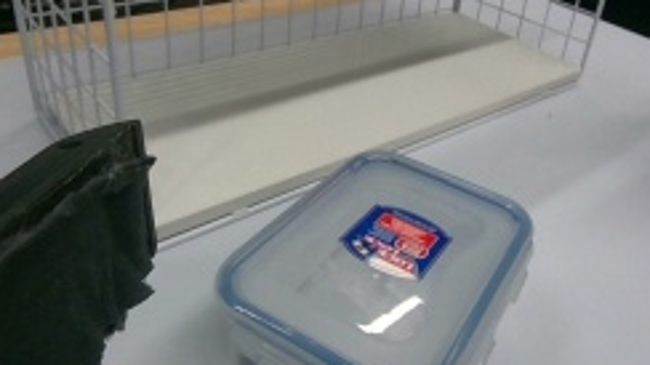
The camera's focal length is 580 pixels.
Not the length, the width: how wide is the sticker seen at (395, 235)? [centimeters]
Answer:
3.4 cm
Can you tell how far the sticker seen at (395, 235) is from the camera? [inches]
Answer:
9.2 in
